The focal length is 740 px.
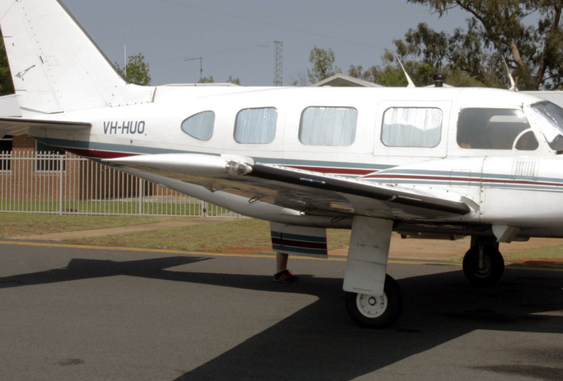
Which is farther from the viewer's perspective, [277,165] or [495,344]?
[277,165]

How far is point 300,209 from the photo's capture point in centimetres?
803

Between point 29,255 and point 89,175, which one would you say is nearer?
point 29,255

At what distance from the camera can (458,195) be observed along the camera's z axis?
7776 mm

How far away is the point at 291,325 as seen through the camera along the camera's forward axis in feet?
26.9

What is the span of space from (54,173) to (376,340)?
2383 centimetres

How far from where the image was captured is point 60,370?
6.50 metres

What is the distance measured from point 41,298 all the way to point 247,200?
2.85 metres

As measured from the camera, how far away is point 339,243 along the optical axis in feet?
51.7

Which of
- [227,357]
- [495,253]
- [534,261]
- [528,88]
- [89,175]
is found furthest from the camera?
[528,88]

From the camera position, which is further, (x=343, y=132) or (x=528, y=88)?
(x=528, y=88)

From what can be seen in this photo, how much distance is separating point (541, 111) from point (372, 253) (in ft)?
8.42

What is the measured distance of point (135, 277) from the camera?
37.9ft

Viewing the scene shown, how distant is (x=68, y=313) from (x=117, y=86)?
4.03m

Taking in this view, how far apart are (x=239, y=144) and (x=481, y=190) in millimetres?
3325

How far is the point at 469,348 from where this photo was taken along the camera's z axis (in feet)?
23.4

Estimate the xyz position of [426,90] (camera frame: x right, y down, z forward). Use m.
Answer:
(1.79, -1.22, 8.91)

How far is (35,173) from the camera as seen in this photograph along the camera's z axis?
2499cm

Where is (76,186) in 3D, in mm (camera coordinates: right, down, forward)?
(-8101, -209, 30219)

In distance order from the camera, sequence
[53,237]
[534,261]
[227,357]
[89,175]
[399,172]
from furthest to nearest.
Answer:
[89,175] > [53,237] > [534,261] > [399,172] > [227,357]

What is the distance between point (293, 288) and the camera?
10558 millimetres

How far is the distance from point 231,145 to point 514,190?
3.80 metres

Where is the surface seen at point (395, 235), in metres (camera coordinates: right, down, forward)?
(2.64, 1.04, 17.01)
